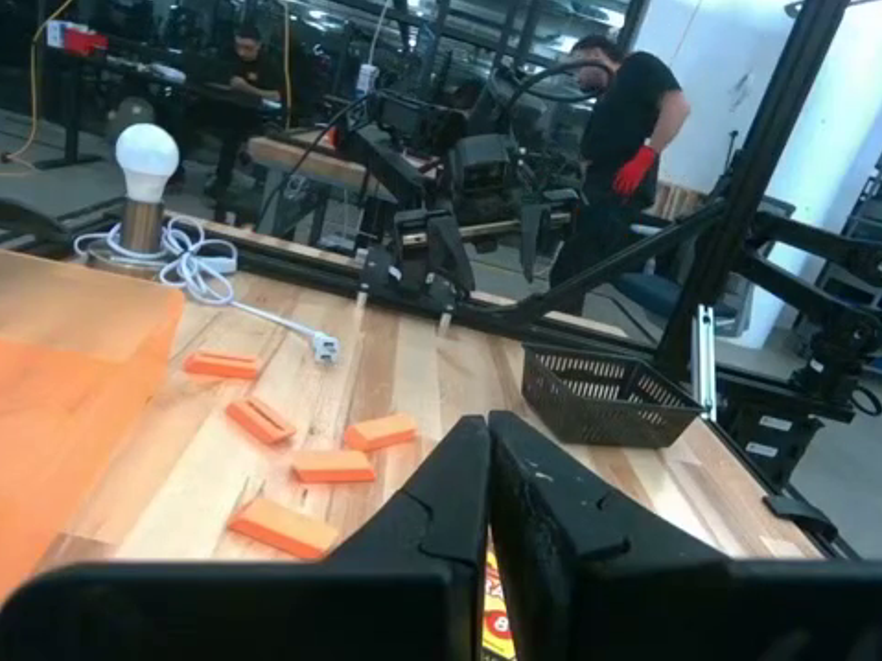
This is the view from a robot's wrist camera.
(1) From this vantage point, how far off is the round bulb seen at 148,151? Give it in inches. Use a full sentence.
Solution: The camera is separated from the round bulb seen at 148,151 by 23.3 in.
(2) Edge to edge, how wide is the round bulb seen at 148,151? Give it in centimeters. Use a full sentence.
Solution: Edge to edge, the round bulb seen at 148,151 spans 5.6 cm.
